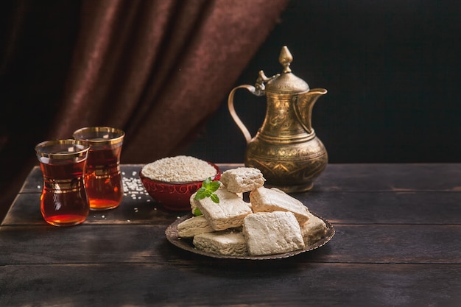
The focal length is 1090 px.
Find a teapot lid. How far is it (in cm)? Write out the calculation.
Location: (286, 77)
Endpoints: (283, 46), (288, 93)
Size in the image = √((288 − 283)² + (93 − 46)²) = 47 px
Physical size ≈ 6.4 cm
Distance = focal length × physical size / size in the image = 1090 × 6.4 / 47 = 148.4 cm
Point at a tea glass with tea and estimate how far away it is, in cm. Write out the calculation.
Location: (63, 181)
Endpoints: (60, 140), (65, 225)
Size in the image = √((65 − 60)² + (225 − 140)²) = 85 px
Physical size ≈ 10.8 cm
Distance = focal length × physical size / size in the image = 1090 × 10.8 / 85 = 138.5 cm
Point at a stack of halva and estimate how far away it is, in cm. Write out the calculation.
Location: (250, 219)
Endpoints: (182, 221), (325, 224)
Size in the image = √((325 − 182)² + (224 − 221)²) = 143 px
Physical size ≈ 16.9 cm
Distance = focal length × physical size / size in the image = 1090 × 16.9 / 143 = 128.8 cm
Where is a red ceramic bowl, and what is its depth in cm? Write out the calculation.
Location: (174, 191)
Endpoints: (149, 193), (220, 177)
Size in the image = √((220 − 149)² + (193 − 177)²) = 73 px
Physical size ≈ 9.6 cm
Distance = focal length × physical size / size in the image = 1090 × 9.6 / 73 = 143.3 cm
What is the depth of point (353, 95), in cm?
197.5
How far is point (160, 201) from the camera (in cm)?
143.7
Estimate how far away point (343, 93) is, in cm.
197.2
